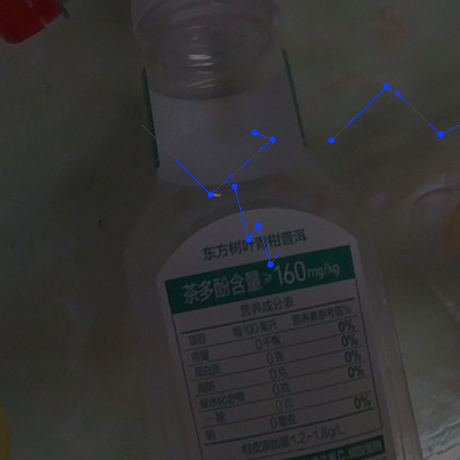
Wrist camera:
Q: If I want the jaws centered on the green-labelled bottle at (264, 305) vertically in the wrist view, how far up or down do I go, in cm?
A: 0.3 up
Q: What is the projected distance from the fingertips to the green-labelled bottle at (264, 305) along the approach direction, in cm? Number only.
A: 2.0
